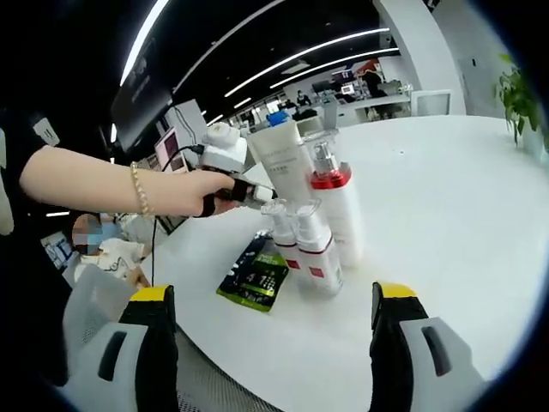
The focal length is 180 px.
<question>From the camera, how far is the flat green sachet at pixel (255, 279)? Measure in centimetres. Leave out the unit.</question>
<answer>26.1</answer>
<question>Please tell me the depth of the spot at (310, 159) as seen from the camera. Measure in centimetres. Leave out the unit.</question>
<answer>17.1</answer>
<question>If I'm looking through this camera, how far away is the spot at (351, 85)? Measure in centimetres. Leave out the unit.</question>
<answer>372.4</answer>
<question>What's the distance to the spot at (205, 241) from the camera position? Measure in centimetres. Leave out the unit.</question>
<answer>44.8</answer>
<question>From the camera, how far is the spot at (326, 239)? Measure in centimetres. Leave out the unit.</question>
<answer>15.5</answer>
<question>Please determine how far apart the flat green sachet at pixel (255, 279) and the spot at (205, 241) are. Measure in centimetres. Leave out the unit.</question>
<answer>23.9</answer>
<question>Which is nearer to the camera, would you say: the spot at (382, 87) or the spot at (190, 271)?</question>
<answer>spot at (190, 271)</answer>
